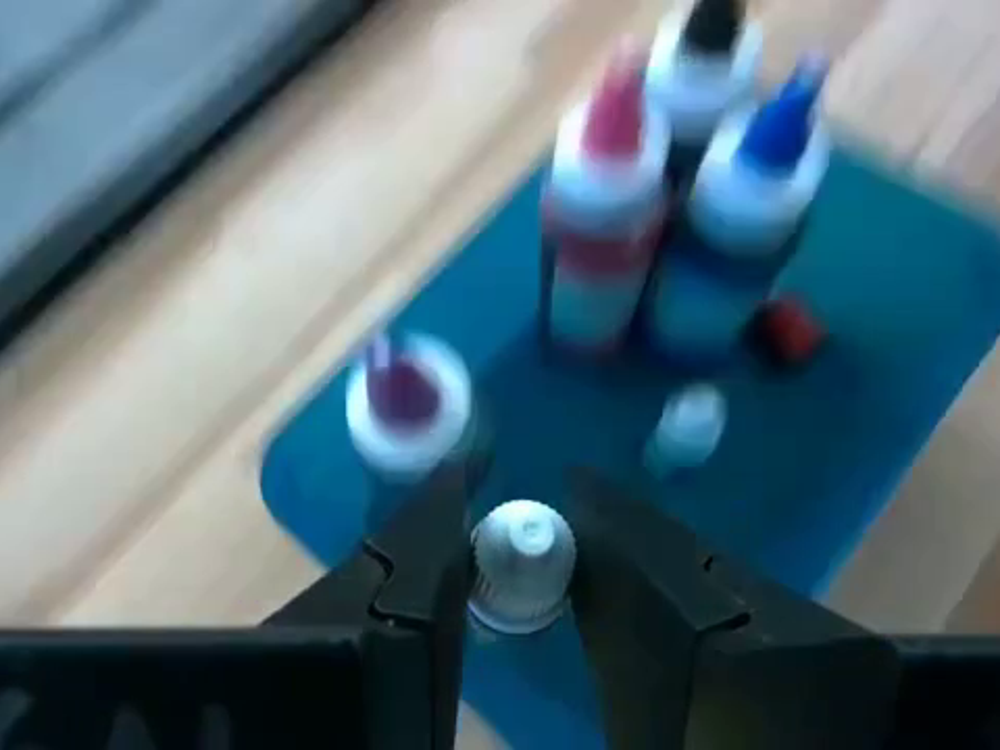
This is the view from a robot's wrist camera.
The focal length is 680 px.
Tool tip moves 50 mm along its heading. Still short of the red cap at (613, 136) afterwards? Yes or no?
yes
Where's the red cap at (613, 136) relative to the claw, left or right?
right
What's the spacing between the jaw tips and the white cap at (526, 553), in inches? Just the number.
0.9
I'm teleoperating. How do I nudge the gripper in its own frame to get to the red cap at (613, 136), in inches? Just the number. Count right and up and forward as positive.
[1.0, 2.2, 2.9]
